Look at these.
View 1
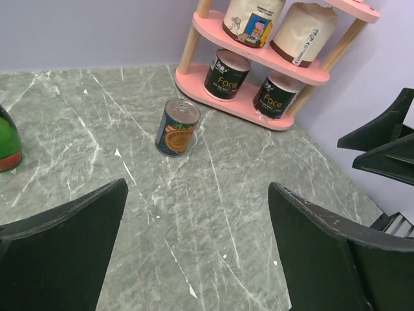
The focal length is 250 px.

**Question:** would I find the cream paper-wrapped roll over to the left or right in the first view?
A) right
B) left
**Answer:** A

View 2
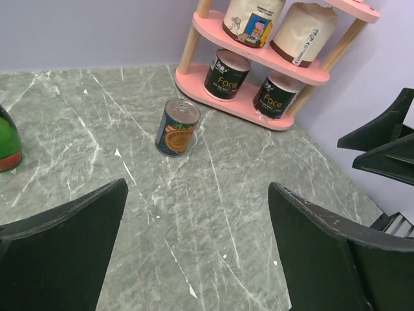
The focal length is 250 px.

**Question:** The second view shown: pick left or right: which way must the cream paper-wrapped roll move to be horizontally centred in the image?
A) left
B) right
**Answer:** A

